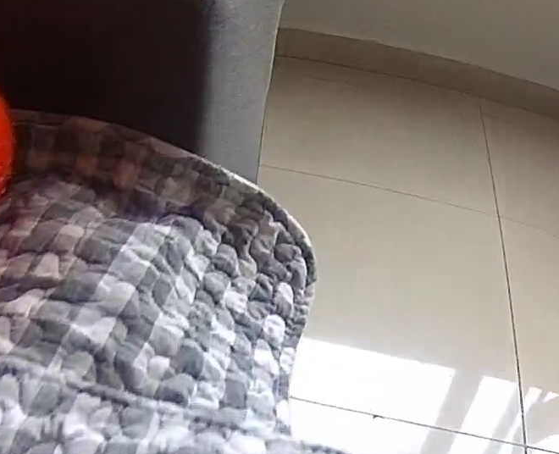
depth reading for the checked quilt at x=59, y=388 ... 24 cm.
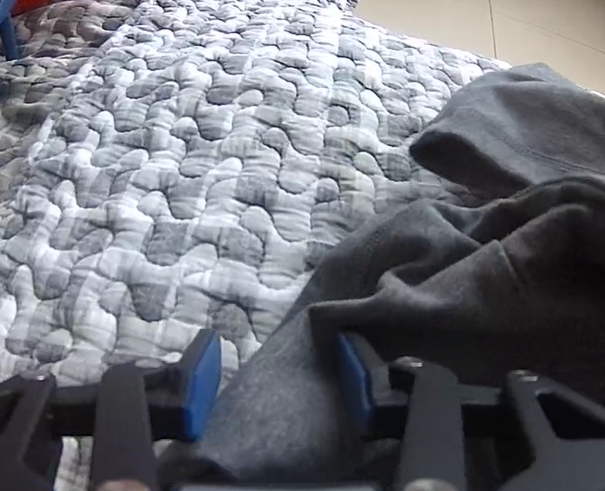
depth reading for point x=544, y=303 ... 14 cm.
